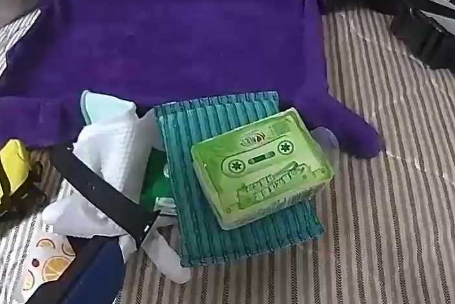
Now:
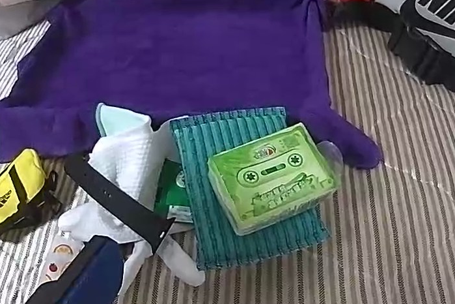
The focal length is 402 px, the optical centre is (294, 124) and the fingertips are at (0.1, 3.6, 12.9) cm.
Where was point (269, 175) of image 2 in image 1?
[257, 164]
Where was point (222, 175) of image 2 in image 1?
[205, 164]
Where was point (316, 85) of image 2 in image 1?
[312, 70]
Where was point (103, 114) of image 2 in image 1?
[88, 102]
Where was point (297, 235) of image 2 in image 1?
[288, 230]
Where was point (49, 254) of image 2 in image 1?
[32, 249]
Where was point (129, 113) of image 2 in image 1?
[114, 100]
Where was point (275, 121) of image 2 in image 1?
[267, 106]
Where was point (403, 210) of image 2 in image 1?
[406, 202]
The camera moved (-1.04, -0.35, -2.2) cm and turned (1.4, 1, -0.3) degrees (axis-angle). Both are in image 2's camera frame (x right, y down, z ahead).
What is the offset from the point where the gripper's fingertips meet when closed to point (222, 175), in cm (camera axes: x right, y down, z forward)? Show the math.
Match in image 1: (205, 164)
Lens distortion: small
Without the rotation = (205, 164) rotated by (-1.4, -1, 0.3) degrees = (197, 174)
Parallax in x = 197 - 222 = -25 px
Pixels from centre = 197 - 294 = -97 px
Depth = (focal length * move right - pixels from centre * move ahead) / parallax = (402 * (-1.04) - (-97) * (-2.2)) / (-25) = (-418.08 - 213.4) / (-25) = -631.48 / (-25) = 25.3 cm
Right of the camera = (x - centre x) * depth / focal length = (222 - 294) * 25.3 / 402 = -4.5 cm
Down from the camera = (y - centre y) * depth / focal length = (175 - 124) * 25.3 / 402 = 3.2 cm
From the fingertips = (right, down, depth) - fingertips = (-4.5, 3.2, 25.3) - (0.1, 3.6, 12.9) = (-4.6, -0.4, 12.4) cm
Between the fingers? no
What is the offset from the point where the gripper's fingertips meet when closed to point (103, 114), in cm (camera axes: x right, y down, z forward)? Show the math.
Match in image 1: (88, 102)
Lens distortion: too large to triangulate
Estimated depth ≈ 32.3 cm
Right of the camera ≈ -16.6 cm
Down from the camera ≈ -0.9 cm
From the fingertips = (right, down, depth) - fingertips = (-16.6, -0.9, 32.3) - (0.1, 3.6, 12.9) = (-16.7, -4.5, 19.4) cm
Between the fingers? no
